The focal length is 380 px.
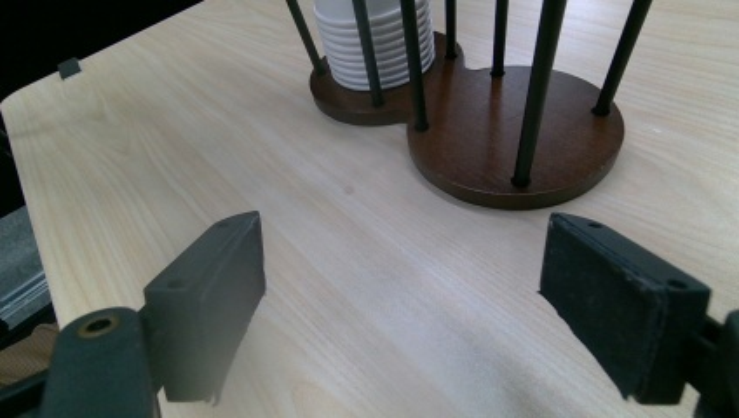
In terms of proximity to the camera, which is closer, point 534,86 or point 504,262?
point 534,86

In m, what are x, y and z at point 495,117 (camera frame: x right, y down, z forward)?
(0.069, -0.050, 0.203)

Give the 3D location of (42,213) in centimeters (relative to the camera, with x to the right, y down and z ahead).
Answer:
(-21.3, 0.2, 24.6)

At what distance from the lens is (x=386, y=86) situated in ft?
0.78

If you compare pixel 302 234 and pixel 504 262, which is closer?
pixel 504 262

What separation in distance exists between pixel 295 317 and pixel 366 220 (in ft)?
0.19

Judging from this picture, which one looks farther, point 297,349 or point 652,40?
point 652,40

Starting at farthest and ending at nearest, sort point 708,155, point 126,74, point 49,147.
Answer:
point 126,74, point 49,147, point 708,155

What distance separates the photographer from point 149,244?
0.680 feet

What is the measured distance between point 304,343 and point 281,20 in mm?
340

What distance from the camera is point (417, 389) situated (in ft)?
0.44

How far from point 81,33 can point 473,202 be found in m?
0.71

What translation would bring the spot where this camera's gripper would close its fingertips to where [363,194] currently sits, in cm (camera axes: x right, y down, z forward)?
(-1.1, -1.6, 8.8)

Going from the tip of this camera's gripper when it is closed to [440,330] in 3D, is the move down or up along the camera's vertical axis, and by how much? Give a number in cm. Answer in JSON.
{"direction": "down", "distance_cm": 3.8}

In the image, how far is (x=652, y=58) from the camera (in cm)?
22.7

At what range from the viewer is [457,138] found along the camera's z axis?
19.8 cm

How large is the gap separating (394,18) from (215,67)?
0.20 metres

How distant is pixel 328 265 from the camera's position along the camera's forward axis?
17.5 cm

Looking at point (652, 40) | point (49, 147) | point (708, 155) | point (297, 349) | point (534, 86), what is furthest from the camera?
point (49, 147)

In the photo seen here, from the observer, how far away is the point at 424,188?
0.19m

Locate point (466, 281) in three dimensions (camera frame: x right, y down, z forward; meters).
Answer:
(0.041, 0.030, 0.157)

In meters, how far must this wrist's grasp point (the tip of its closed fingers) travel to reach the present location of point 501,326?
0.06

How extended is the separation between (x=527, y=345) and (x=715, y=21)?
253 mm

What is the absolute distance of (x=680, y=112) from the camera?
19.4 centimetres

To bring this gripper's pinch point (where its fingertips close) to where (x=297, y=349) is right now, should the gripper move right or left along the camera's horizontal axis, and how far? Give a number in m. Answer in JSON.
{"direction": "left", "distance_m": 0.037}

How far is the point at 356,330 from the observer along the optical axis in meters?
0.15
